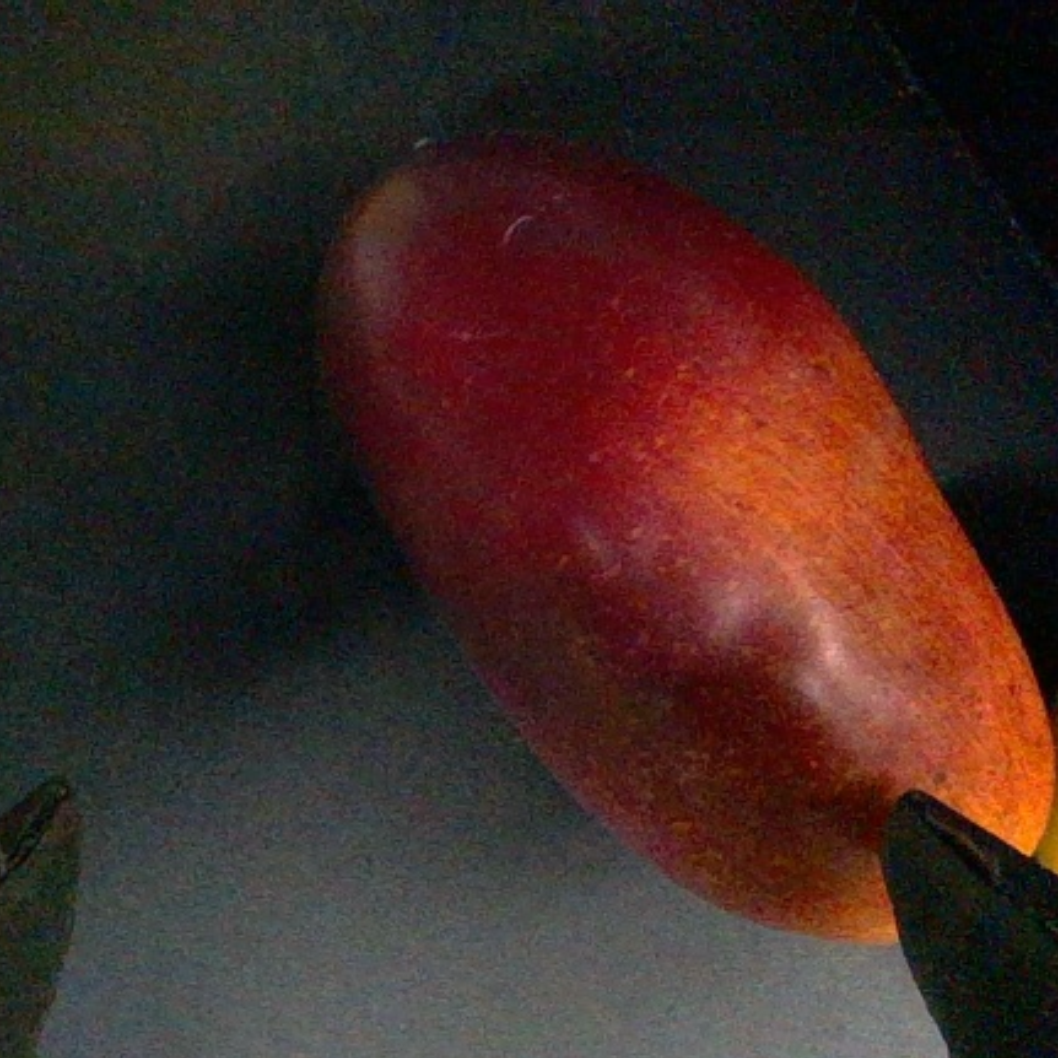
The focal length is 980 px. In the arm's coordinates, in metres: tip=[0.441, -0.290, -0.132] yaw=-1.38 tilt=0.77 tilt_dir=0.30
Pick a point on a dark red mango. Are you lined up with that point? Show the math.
Dark red mango: at (668, 526)
Going straight down, the gripper lands at: (484, 825)
Gap right in the picture ≈ 0.020 m
Gap up in the picture ≈ 0.029 m
Picture right, in the arm's axes = (cos(yaw), sin(yaw)) = (cos(-1.38), sin(-1.38)) = (0.190, -0.982)
Picture up, in the arm's axes = (-sin(yaw), cos(yaw)) = (0.982, 0.190)
Move = gap right × picture right + gap up × picture up = 0.020 × (0.190, -0.982) + 0.029 × (0.982, 0.190) = (0.032, -0.014) m
Goal = tip + move = (0.441, -0.290) + (0.032, -0.014) = (0.473, -0.304) m
Length of the move = √(0.032² + (-0.014)²) = 0.035 m
Lined up (within 0.02 m)? 0.035 ≥ 0.02, so no
